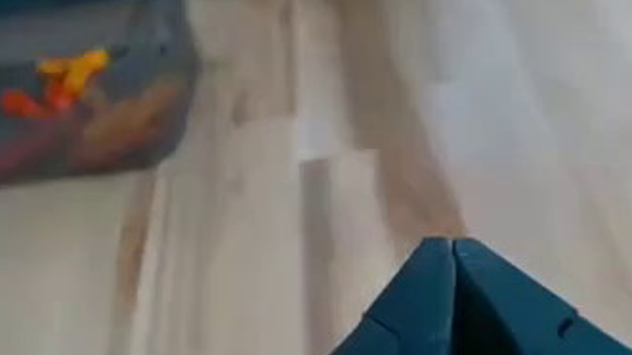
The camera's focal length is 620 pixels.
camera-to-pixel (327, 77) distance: 16.5 inches
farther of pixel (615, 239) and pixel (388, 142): Pixel (388, 142)
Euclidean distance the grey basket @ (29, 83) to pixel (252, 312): 10.6 inches
